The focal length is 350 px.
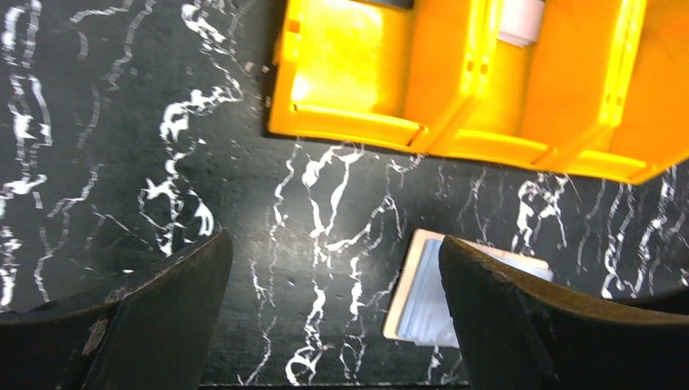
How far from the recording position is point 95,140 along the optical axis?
0.777ft

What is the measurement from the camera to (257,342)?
0.290 metres

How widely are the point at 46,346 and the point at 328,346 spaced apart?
0.277m

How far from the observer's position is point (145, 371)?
0.275ft

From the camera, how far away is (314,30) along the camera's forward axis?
0.264m

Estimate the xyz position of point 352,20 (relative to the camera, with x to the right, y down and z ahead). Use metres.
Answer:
(0.011, -0.138, 0.271)

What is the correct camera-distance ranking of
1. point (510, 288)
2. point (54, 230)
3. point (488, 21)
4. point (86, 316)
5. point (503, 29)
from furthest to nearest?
point (503, 29) > point (54, 230) > point (488, 21) > point (510, 288) > point (86, 316)

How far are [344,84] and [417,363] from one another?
0.876 feet

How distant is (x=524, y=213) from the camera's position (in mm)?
347

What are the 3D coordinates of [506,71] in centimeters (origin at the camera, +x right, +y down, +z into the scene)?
(15.2, -11.5, 31.5)

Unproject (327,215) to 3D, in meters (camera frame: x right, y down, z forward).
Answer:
(-0.009, 0.014, 0.291)

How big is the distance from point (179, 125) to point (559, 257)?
0.386 m

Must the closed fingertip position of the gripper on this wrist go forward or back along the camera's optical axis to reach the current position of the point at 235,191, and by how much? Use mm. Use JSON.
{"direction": "forward", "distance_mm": 118}

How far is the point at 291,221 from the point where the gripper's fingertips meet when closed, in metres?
0.138

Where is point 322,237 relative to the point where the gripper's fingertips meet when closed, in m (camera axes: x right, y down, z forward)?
(-0.010, 0.015, 0.143)

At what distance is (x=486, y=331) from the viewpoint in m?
0.101

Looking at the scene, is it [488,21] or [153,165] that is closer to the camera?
[488,21]

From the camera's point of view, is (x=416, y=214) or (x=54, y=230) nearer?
(x=54, y=230)

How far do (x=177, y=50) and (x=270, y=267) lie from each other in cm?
17.4

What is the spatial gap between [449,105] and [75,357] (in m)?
0.227

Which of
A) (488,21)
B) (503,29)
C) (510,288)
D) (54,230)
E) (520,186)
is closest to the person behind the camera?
(510,288)

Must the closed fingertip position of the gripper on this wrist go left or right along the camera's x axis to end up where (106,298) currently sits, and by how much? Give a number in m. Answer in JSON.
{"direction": "left", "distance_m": 0.050}

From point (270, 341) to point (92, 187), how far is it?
179 millimetres

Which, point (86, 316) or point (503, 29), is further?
point (503, 29)

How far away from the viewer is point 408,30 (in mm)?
284

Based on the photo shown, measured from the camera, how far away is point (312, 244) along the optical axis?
0.954 ft

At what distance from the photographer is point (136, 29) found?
0.767 ft
